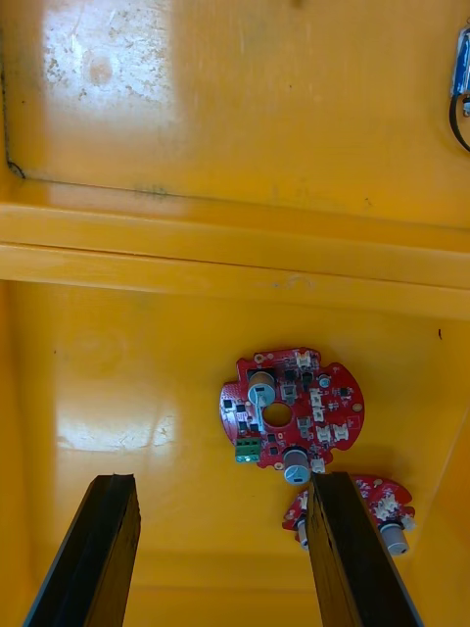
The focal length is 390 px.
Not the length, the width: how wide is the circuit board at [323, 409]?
roughly 0.090 metres
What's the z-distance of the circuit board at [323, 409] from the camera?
Around 0.242 metres.
